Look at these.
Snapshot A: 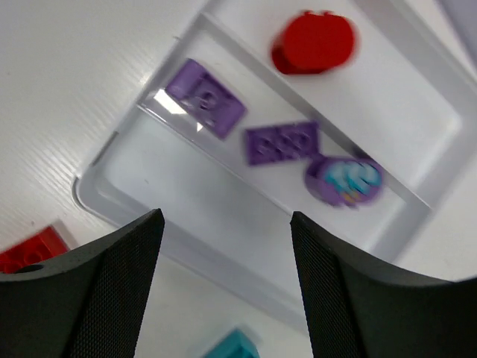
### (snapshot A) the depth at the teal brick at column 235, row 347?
Around 27.2cm

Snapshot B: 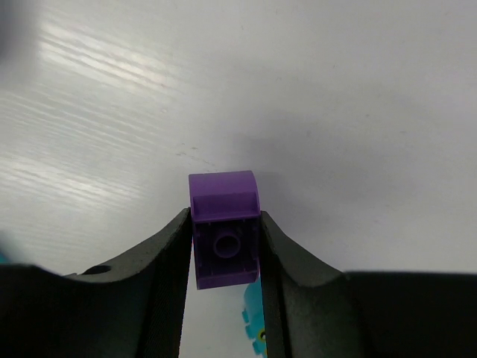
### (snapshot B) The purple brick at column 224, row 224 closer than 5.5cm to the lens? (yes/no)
No

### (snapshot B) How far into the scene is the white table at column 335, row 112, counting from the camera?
Around 19.7cm

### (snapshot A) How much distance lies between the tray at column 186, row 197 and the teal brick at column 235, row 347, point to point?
Around 14.8cm

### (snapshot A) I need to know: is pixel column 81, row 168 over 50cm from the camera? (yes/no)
No

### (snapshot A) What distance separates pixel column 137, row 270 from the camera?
Around 11.4cm

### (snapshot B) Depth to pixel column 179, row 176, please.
Around 19.5cm

